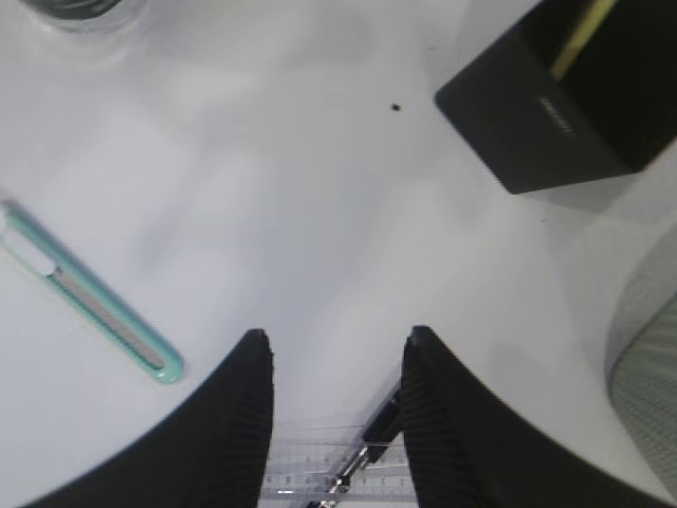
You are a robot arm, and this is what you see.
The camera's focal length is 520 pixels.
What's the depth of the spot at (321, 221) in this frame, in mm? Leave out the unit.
289
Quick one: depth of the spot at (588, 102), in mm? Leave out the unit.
203
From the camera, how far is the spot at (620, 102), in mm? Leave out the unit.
204
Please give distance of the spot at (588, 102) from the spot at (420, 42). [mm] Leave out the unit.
123
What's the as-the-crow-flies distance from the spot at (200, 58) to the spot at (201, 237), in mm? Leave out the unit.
97
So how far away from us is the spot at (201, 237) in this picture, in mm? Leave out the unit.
280
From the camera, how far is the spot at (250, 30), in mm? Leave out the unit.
286
